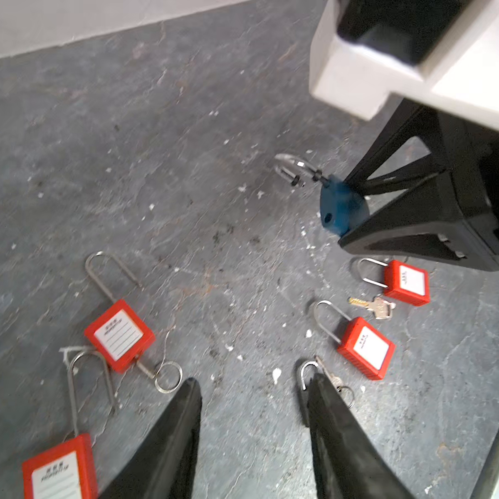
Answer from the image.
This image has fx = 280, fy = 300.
If someone crossed the red lock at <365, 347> over to the gripper's opposite side, would it move right or left as seen by the camera?
Left
With the picture turned half a revolution, where would the key at <382, 307> lie relative to the gripper, left or right?
Left
Which side of the image has the red lock in it, right or left?
Right
